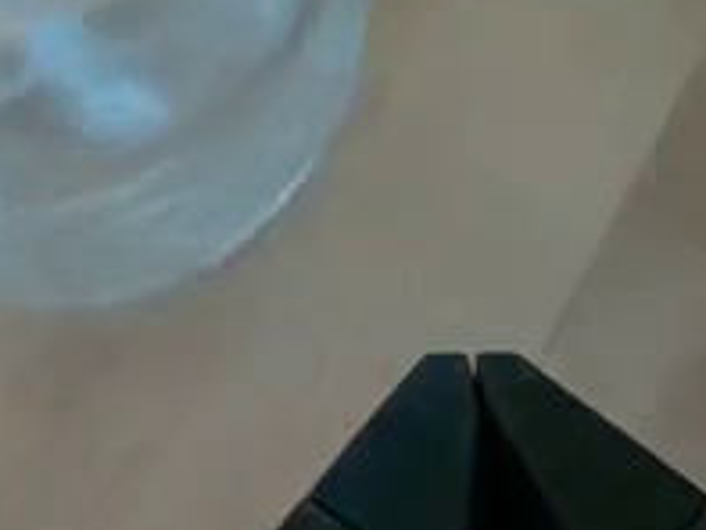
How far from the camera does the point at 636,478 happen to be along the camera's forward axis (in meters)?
0.079

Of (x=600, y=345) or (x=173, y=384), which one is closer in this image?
(x=173, y=384)

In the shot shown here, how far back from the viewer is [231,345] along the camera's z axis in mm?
166

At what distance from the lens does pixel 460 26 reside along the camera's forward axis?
7.12 inches

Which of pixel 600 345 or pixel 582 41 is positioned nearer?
pixel 582 41

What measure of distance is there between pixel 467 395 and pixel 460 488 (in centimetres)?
1.9

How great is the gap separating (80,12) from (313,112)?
0.038 m

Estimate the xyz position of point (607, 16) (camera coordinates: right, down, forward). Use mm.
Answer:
(41, -40, 184)

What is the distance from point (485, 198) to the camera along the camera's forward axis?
175mm

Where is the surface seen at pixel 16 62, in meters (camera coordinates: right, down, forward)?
(-0.049, -0.030, 0.170)

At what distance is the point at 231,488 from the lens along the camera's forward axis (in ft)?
0.530

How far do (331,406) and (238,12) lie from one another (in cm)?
6.1

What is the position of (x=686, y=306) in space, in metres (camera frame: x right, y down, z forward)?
(0.063, 0.008, 0.220)

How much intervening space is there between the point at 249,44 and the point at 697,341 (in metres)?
0.103

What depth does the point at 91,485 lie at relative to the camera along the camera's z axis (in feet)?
0.526

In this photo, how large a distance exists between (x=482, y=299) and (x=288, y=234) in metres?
0.030

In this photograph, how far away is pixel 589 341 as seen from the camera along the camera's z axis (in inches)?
8.53

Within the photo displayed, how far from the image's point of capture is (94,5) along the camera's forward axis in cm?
17.2

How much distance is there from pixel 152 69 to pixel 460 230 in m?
0.052

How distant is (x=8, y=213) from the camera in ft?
0.550
